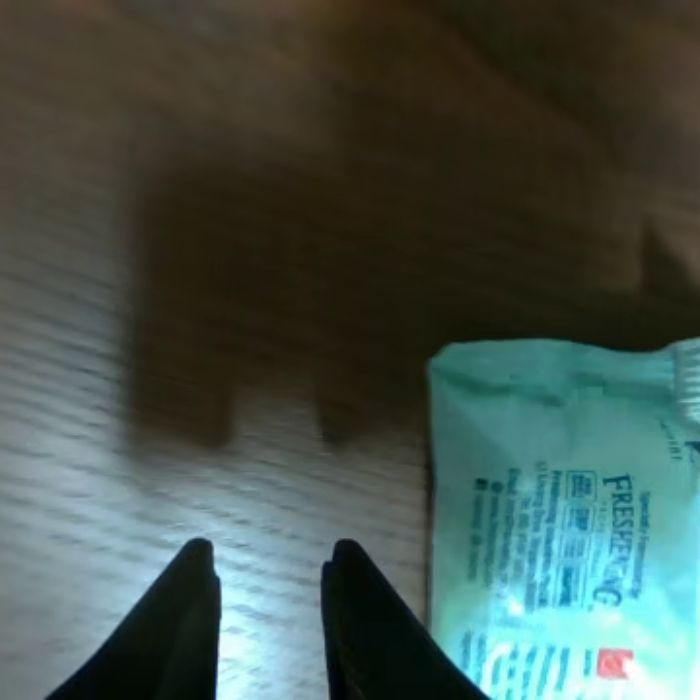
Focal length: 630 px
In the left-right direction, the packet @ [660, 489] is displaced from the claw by 0.057 metres to the right.
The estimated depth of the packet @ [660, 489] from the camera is 0.090 metres.
